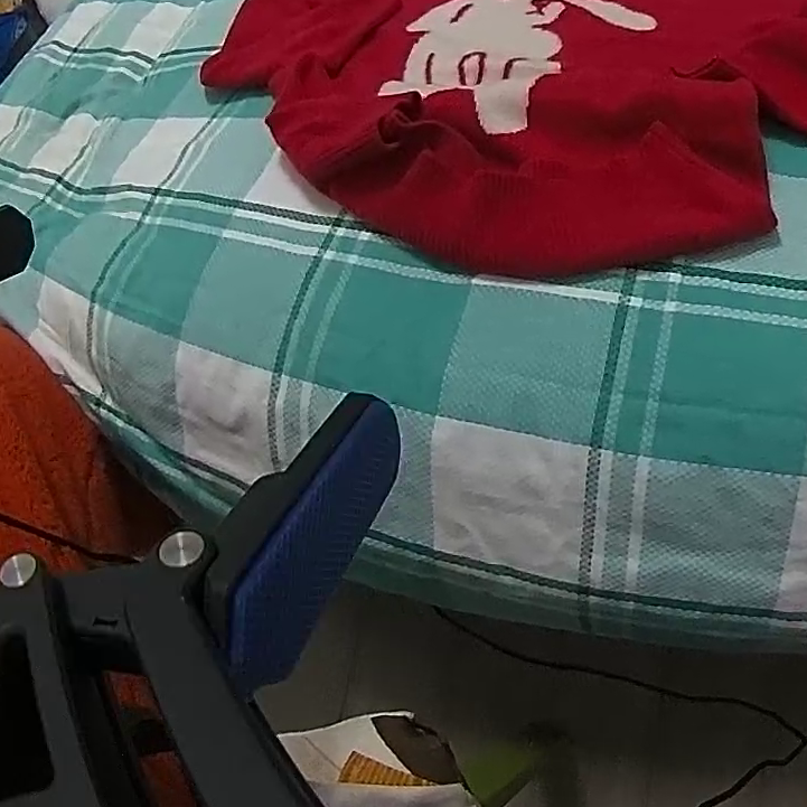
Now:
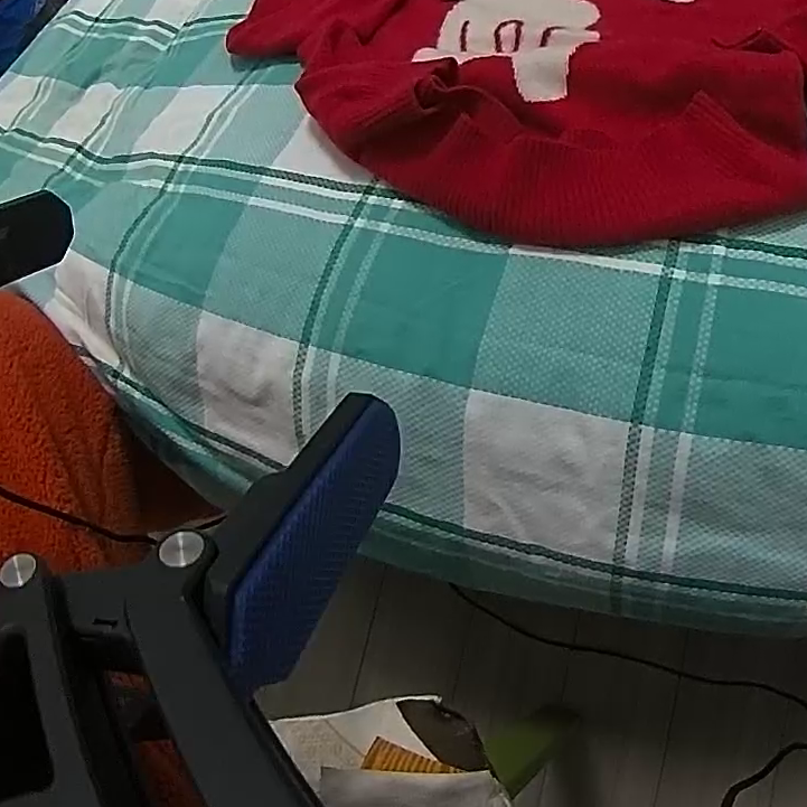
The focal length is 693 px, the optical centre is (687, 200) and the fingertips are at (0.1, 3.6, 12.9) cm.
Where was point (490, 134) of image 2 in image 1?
[452, 168]
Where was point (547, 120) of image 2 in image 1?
[508, 152]
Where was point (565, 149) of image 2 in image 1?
[525, 181]
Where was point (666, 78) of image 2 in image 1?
[624, 108]
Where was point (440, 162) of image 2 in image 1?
[404, 195]
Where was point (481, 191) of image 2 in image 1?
[444, 223]
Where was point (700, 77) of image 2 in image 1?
[657, 106]
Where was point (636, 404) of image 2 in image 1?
[595, 429]
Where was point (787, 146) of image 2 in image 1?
[742, 173]
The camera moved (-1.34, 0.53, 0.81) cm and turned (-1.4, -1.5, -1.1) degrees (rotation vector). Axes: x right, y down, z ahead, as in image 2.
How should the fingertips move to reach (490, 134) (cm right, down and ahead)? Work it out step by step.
Match in image 1: (452, 168)
Lens distortion: too large to triangulate
Depth ≈ 34.6 cm
Right of the camera ≈ -10.2 cm
Down from the camera ≈ -3.4 cm
Offset = (right, down, depth) - fingertips = (-10.2, -3.4, 34.6) - (0.1, 3.6, 12.9) = (-10.3, -7.0, 21.7) cm
Between the fingers? no
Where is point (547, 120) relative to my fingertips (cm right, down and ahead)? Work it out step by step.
Match in image 1: (508, 152)
Lens distortion: too large to triangulate
Depth ≈ 36.6 cm
Right of the camera = (x - centre x) · depth / focal length = (547 - 687) · 36.6 / 693 = -7.4 cm
Down from the camera = (y - centre y) · depth / focal length = (120 - 200) · 36.6 / 693 = -4.2 cm
Offset = (right, down, depth) - fingertips = (-7.4, -4.2, 36.6) - (0.1, 3.6, 12.9) = (-7.5, -7.8, 23.7) cm
Between the fingers? no
